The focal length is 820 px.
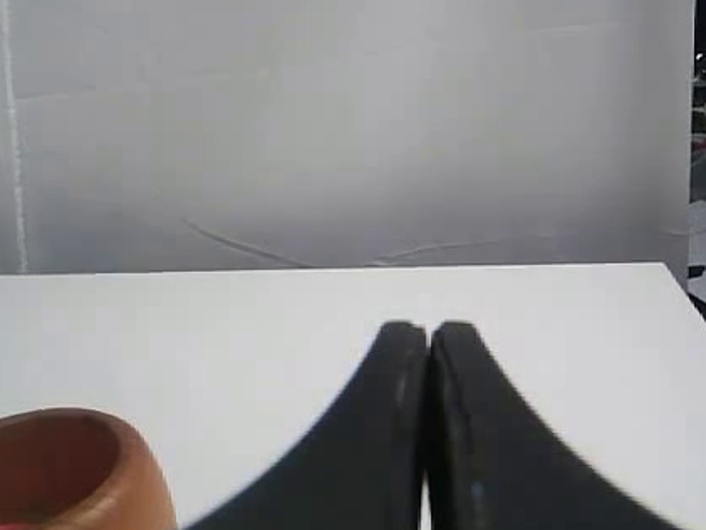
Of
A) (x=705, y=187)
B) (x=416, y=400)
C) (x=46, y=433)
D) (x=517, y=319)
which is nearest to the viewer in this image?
(x=416, y=400)

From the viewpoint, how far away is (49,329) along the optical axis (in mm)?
665

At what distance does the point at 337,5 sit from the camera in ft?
2.496

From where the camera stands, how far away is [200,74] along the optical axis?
790mm

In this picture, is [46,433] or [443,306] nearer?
[46,433]

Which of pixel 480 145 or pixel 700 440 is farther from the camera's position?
pixel 480 145

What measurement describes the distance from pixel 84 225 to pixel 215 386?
0.343 m

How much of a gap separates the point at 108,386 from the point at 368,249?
336mm

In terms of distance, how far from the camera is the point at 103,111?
0.804 m

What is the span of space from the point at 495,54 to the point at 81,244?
45.1 centimetres

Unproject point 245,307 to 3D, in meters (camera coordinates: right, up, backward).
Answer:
(-0.086, -0.034, -0.685)

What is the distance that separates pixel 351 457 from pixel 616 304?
0.622m

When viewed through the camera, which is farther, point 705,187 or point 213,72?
point 705,187

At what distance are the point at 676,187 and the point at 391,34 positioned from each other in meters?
0.322

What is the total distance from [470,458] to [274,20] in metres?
0.737

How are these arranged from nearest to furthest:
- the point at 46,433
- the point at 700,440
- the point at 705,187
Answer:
the point at 46,433
the point at 700,440
the point at 705,187

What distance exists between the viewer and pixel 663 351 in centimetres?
59.2

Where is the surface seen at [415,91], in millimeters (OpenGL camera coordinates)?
(60, 168, -787)

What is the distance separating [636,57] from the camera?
29.83 inches

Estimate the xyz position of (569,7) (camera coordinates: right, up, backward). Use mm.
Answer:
(202, 240, -745)

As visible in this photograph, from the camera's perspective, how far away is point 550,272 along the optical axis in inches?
28.67

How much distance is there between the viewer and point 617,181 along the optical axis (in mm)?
806

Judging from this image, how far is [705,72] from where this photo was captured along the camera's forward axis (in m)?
3.378
